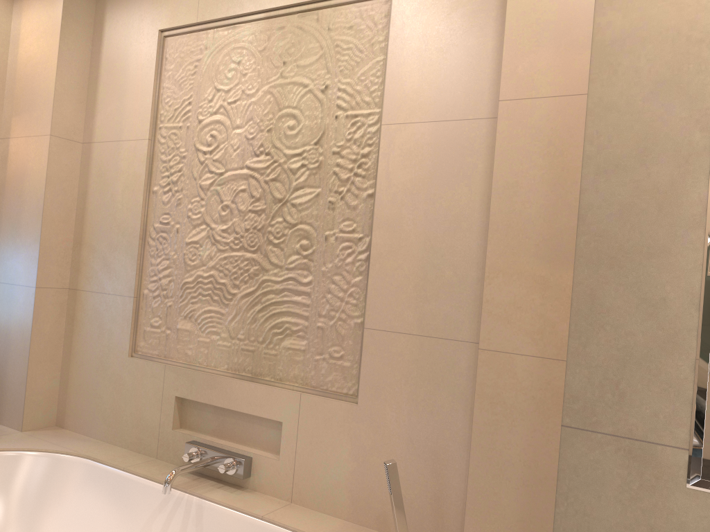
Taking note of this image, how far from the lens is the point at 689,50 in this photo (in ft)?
2.24

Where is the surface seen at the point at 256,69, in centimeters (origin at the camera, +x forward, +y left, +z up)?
(224, 36, 72)

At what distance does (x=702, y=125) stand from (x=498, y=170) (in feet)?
2.97

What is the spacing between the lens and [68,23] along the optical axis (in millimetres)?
2604

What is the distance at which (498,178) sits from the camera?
1.57m

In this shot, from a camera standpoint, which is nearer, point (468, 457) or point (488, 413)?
point (488, 413)

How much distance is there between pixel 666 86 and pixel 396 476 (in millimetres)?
1220

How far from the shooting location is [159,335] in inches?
95.0

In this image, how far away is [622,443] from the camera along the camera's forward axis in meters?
0.69

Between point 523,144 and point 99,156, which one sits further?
point 99,156

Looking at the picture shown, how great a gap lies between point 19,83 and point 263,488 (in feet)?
6.72

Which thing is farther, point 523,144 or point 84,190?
point 84,190

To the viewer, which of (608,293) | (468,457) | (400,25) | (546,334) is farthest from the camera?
(400,25)

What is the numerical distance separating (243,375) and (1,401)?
4.01 ft

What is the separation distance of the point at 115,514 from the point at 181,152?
135 cm

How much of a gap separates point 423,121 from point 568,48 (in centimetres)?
48

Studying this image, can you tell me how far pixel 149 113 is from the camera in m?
2.48

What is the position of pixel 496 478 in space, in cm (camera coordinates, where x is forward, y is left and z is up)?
(153, -35, -53)

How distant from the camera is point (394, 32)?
6.32 ft

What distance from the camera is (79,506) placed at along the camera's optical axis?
7.33 feet

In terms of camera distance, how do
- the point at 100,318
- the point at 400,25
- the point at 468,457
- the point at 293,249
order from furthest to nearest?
the point at 100,318 → the point at 293,249 → the point at 400,25 → the point at 468,457

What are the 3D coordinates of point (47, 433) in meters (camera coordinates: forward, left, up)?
(2.55, 1.28, -0.70)

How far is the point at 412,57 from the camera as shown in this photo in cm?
189
